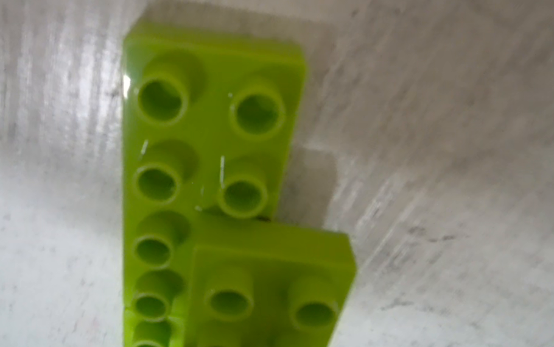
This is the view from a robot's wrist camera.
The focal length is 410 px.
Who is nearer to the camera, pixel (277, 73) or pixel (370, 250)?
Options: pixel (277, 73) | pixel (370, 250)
pixel (277, 73)
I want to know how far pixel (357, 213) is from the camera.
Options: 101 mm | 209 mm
101 mm
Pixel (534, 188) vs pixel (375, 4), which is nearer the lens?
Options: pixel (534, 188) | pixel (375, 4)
pixel (375, 4)
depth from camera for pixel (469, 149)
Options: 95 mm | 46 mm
95 mm
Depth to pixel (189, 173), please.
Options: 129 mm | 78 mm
78 mm
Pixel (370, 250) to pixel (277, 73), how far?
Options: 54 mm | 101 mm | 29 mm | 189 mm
54 mm
